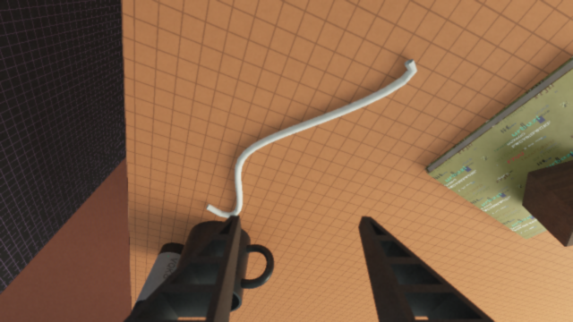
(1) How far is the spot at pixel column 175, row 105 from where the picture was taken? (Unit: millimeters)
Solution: 205
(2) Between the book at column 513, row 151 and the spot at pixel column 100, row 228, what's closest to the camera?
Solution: book at column 513, row 151
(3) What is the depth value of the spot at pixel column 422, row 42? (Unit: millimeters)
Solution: 173
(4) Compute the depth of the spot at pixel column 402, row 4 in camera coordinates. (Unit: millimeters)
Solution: 159
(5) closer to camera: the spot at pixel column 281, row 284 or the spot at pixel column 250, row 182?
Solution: spot at pixel column 250, row 182
